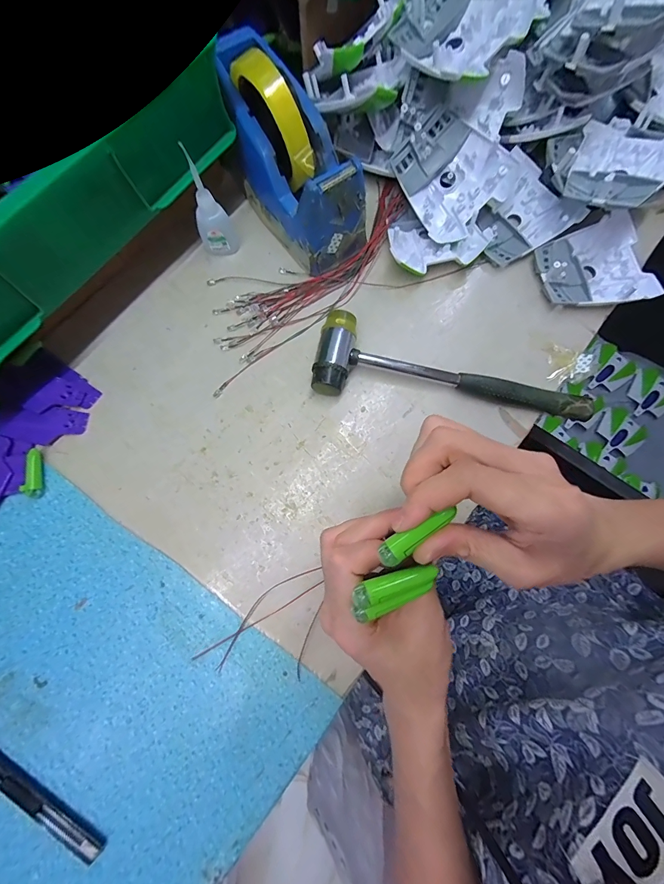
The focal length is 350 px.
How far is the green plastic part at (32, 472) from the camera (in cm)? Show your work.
Opposite edges: (40, 448), (29, 497)
Real span ≈ 4.6 cm
Span in pixels = √((40 − 29)² + (497 − 448)²) = 50 px
Depth = focal length × real span ÷ span in pixels = 350 × 4.6 ÷ 50 = 32.2 cm
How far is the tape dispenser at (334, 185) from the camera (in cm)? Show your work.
Opposite edges: (216, 44), (364, 244)
Real span ≈ 24.4 cm
Span in pixels = √((364 − 216)² + (244 − 44)²) = 249 px
Depth = focal length × real span ÷ span in pixels = 350 × 24.4 ÷ 249 = 34.3 cm
